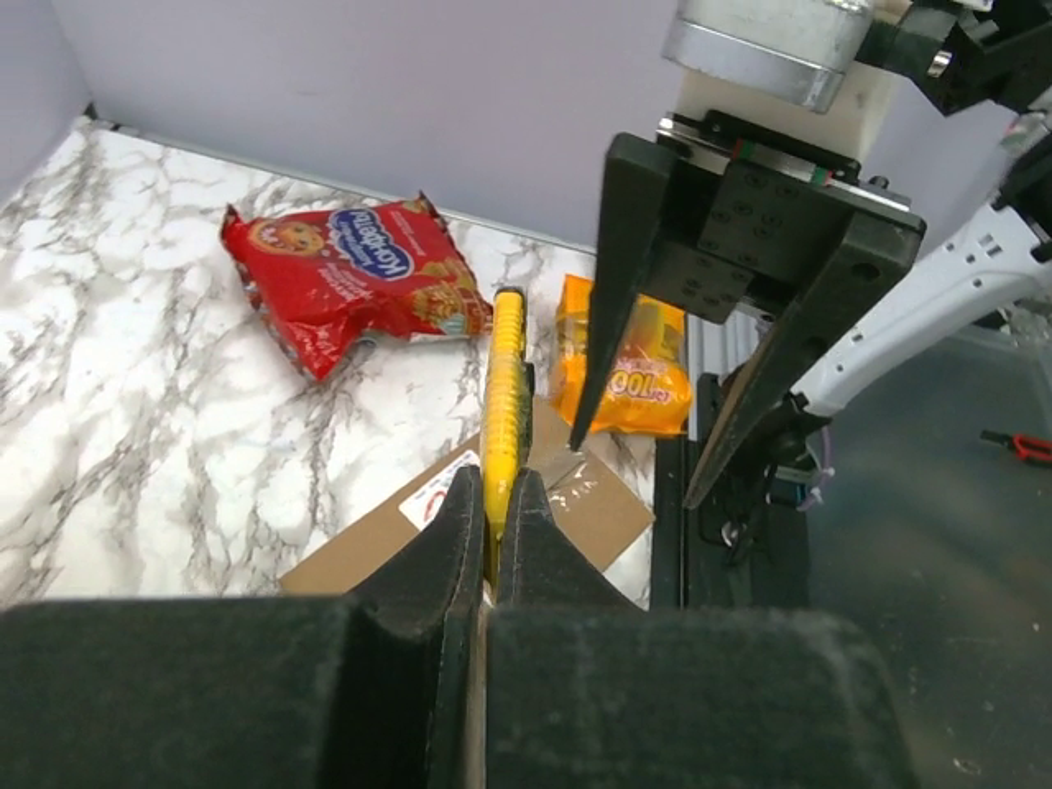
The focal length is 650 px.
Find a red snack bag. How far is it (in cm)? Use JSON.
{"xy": [326, 275], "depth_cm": 60.0}
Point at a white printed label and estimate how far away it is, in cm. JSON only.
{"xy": [421, 505], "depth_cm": 48.1}
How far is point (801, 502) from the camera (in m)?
0.66
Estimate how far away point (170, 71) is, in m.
0.72
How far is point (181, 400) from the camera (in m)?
0.58
